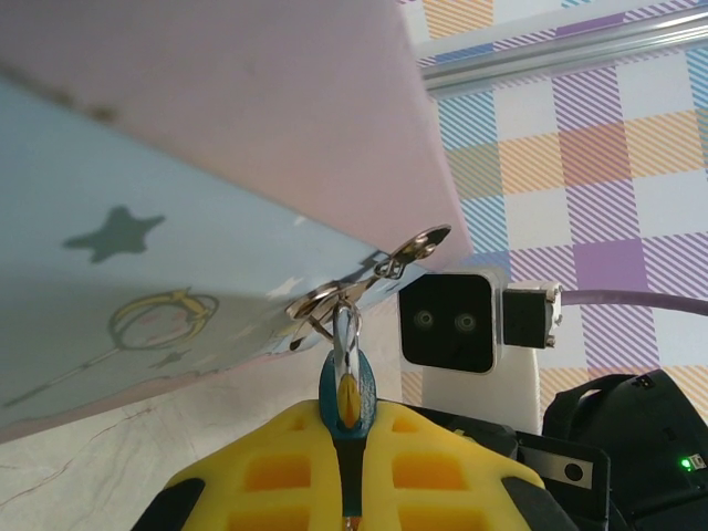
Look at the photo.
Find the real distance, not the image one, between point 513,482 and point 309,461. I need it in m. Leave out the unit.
0.031
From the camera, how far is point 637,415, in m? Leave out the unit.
0.208
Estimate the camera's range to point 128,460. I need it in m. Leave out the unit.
0.157
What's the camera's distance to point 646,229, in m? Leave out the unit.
0.600
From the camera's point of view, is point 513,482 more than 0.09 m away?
Nope
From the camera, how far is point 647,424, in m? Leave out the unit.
0.203
